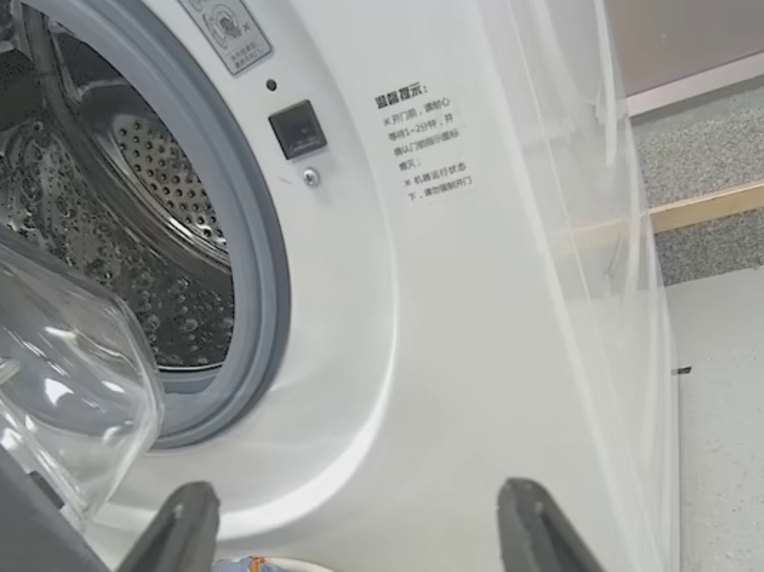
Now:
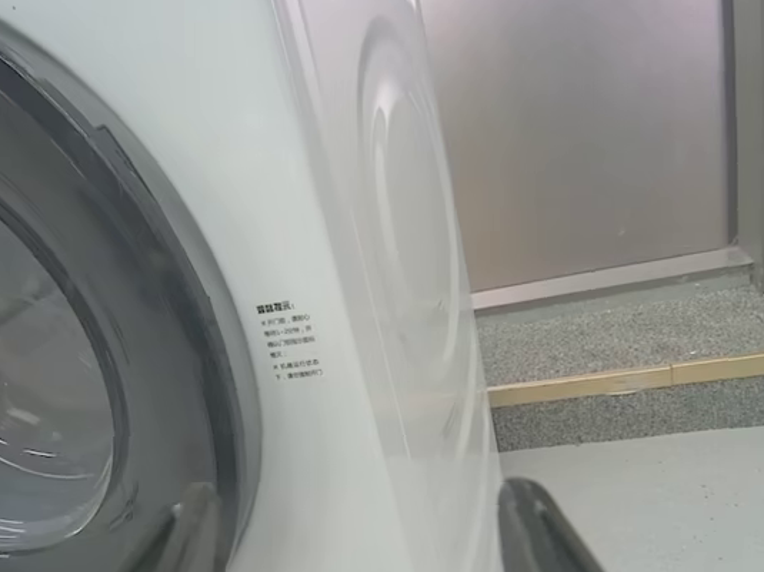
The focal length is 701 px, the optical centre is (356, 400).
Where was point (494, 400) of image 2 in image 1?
[655, 224]
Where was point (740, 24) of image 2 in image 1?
out of view
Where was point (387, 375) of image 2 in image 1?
[554, 181]
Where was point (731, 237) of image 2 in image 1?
out of view
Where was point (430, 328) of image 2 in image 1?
[591, 124]
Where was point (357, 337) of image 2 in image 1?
[514, 125]
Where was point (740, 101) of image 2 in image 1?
out of view
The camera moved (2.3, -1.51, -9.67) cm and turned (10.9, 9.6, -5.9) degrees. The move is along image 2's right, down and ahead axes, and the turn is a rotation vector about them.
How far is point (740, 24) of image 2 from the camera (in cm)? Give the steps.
Match in image 1: out of view, so can't triangulate
Depth ~ 106.7 cm
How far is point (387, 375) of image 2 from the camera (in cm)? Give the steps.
Match in image 1: (554, 181)
Lens distortion: small
Corrected for the turn = (554, 181) rotated by (-10.9, -9.6, 5.9) degrees = (440, 339)
Shift in x = 440 - 387 = 53 px
Pixels from centre = 440 - 356 = 84 px
Depth = (focal length * move right - pixels from centre * move ahead) / shift = (701 * 2.3 - 84 * (-9.67)) / 53 = (1612.3 - (-812.28)) / 53 = 2424.58 / 53 = 45.7 cm
